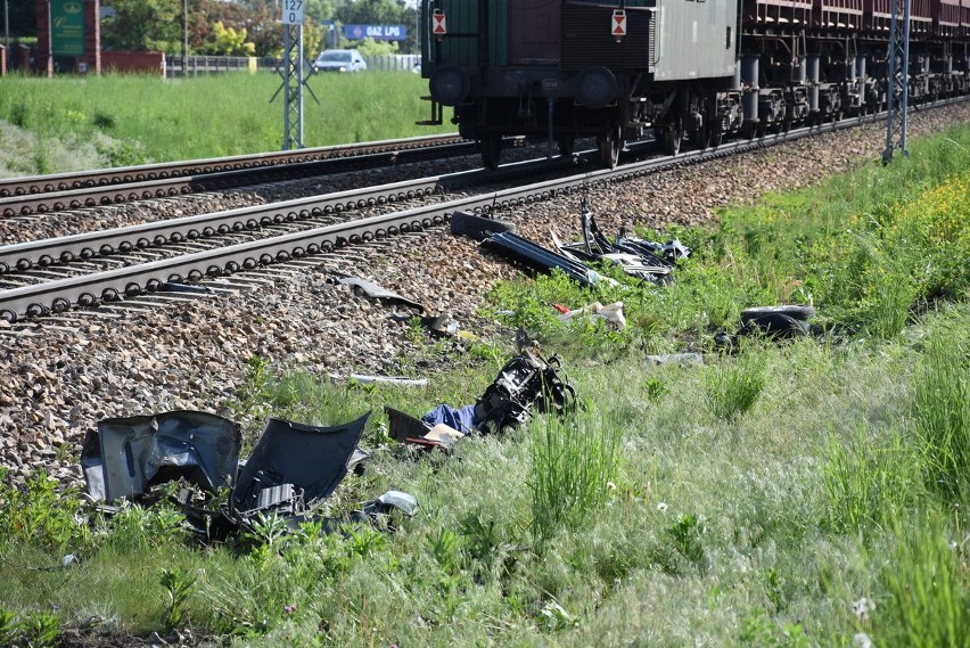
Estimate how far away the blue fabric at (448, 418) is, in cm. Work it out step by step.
Endpoints: (420, 418), (475, 420)
Physical span ≈ 31.2 cm
Span in the image = √((475 − 420)² + (420 − 418)²) = 55 px
Focal length ≈ 2540 px
Distance = focal length × physical span / span in the image = 2540 × 31.2 / 55 = 1440.9 cm
